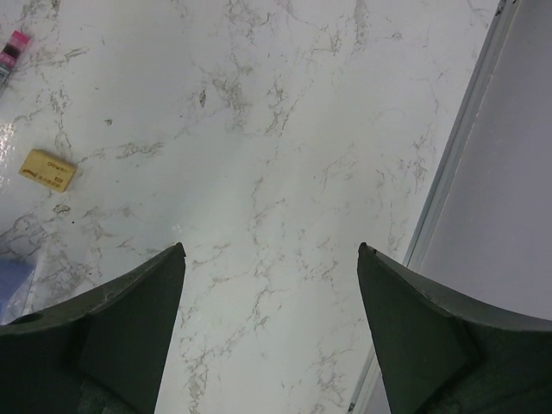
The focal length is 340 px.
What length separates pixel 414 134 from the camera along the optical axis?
0.380 metres

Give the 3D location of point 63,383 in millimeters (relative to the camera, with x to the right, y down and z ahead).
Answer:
(-41, 34, 65)

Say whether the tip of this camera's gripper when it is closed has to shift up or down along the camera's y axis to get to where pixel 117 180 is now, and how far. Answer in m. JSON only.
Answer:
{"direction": "up", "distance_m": 0.044}

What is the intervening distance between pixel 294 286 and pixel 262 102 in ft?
0.626

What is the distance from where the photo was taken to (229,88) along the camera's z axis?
0.307 meters

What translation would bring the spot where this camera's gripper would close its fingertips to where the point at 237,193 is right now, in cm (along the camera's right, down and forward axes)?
(-3.3, -3.4, 17.5)

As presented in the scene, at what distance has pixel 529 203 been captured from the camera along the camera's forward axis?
0.363 meters

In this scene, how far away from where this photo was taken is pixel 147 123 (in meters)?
0.289

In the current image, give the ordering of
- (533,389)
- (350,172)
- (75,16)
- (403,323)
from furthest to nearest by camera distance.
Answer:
1. (350,172)
2. (75,16)
3. (403,323)
4. (533,389)

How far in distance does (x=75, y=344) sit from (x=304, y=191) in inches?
11.43

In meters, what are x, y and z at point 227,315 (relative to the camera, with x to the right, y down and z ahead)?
(-0.047, 0.108, 0.338)

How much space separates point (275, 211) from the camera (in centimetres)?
33.9

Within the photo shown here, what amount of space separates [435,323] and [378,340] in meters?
0.048

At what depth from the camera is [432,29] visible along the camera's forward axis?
1.206 ft

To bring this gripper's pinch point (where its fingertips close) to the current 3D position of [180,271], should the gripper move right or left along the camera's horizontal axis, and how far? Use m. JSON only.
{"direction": "left", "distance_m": 0.038}

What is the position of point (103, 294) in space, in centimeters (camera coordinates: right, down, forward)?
(-4.7, 2.4, 9.2)

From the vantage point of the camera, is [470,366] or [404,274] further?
[404,274]

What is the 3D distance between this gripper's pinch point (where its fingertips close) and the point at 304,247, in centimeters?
21.0

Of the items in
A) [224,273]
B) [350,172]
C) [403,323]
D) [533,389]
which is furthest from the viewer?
[350,172]

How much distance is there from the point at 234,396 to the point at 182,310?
0.115 m

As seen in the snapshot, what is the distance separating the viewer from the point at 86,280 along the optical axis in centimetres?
29.2

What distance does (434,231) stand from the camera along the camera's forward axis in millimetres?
427

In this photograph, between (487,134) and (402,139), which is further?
(487,134)

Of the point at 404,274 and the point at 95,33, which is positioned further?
the point at 95,33

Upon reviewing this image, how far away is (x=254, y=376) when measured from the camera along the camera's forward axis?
0.359 meters

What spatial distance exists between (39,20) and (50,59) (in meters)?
0.028

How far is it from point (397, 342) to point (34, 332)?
3.63 inches
